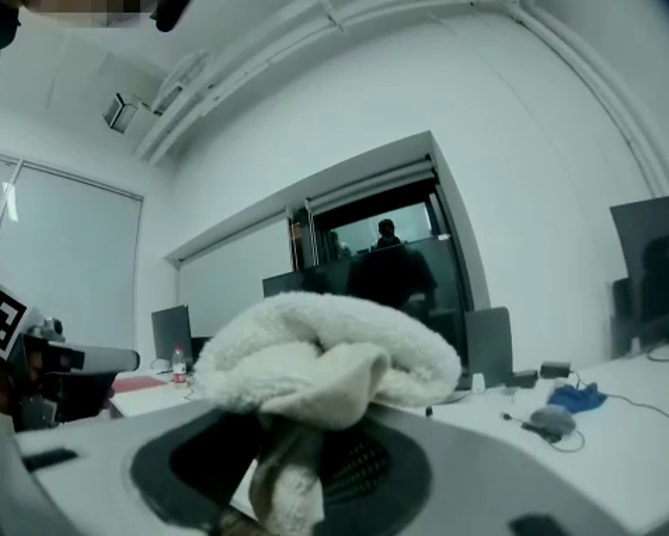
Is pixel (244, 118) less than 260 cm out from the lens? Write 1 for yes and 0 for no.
1
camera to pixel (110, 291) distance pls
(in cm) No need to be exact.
Approximately 105 cm.
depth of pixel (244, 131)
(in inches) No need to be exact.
Approximately 55 in.
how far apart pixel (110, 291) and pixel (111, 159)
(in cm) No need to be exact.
Approximately 123 cm.
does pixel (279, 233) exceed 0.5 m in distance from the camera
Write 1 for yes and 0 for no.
1
